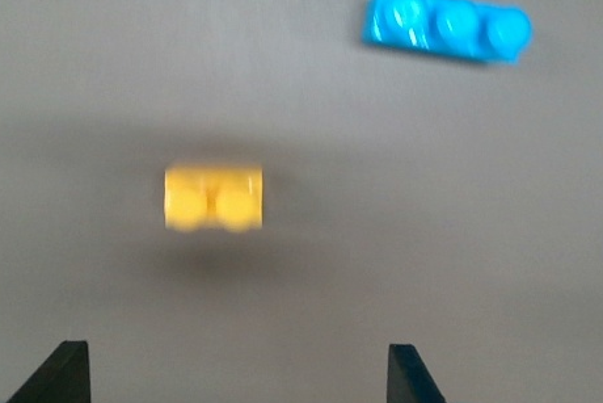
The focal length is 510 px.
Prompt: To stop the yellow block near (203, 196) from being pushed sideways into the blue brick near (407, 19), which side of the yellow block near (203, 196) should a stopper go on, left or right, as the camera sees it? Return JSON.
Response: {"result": "right"}

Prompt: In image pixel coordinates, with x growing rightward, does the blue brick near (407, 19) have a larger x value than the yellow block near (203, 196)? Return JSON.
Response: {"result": "yes"}

